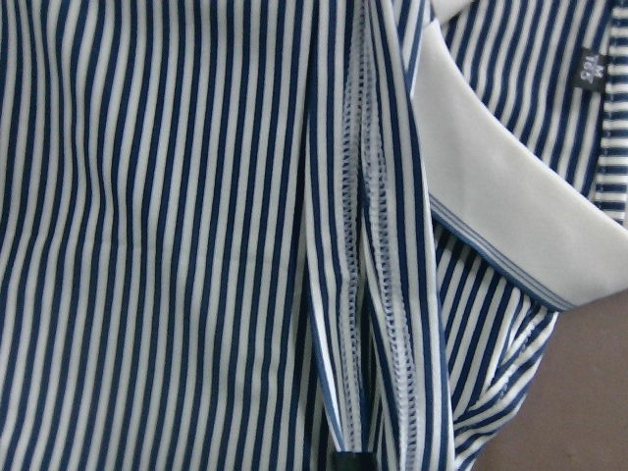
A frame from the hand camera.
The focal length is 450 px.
i need the depth for the spot at column 552, row 175
A) 165 mm B) 291 mm
-> A) 165 mm
What's the depth to the spot at column 312, row 153?
A) 235 mm B) 334 mm C) 165 mm
-> C) 165 mm
Give the 3D distance separating the spot at column 353, row 247 and the spot at column 318, row 322.
A) 30 mm B) 19 mm
-> A) 30 mm
What's the range from the camera to the spot at column 418, row 205?
A) 83 mm B) 156 mm C) 44 mm
-> B) 156 mm
How far from the camera would you say the spot at column 318, row 322 is?
A) 482 mm B) 162 mm C) 280 mm
-> B) 162 mm
Distance from the spot at column 418, row 205 to the spot at column 503, row 343?
A) 65 mm B) 31 mm C) 14 mm
-> A) 65 mm
Can you estimate how far the spot at column 527, row 399 is from the spot at column 552, row 175?
A) 512 mm B) 89 mm C) 286 mm D) 159 mm
-> B) 89 mm
